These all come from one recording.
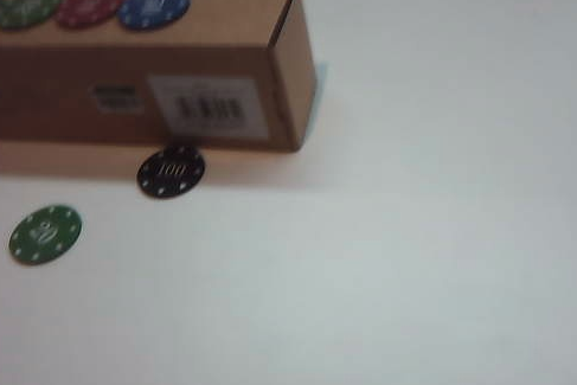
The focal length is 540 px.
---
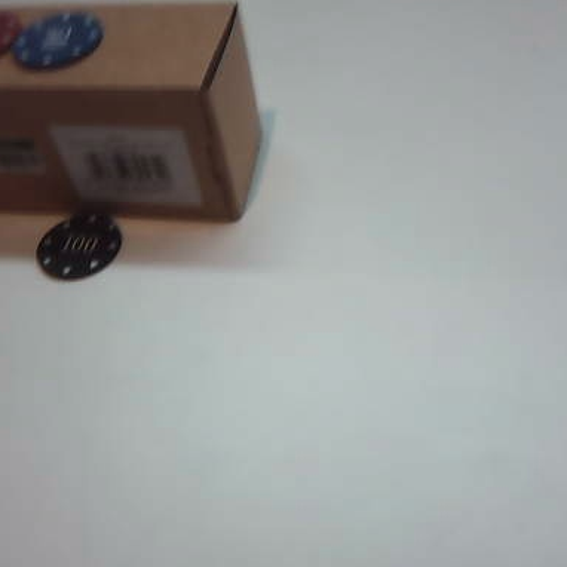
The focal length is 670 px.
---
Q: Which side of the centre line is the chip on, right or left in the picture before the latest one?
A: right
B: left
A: B
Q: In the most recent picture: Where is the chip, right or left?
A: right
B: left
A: B
